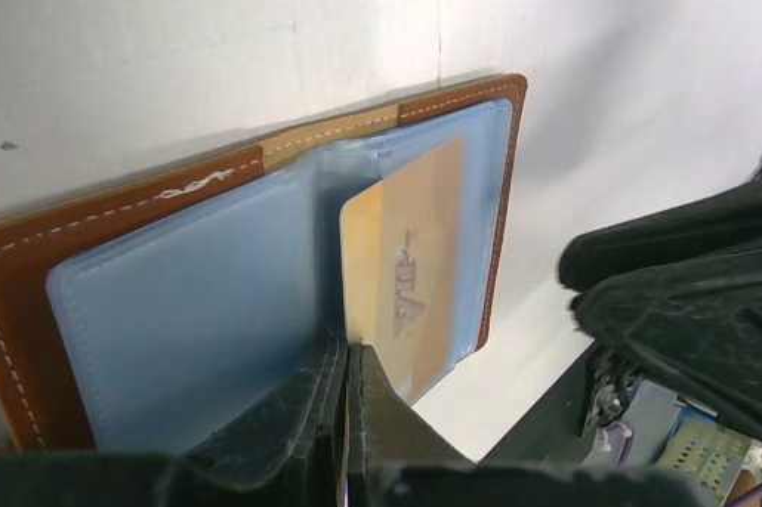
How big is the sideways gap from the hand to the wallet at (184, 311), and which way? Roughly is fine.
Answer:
About 3 cm left, I think.
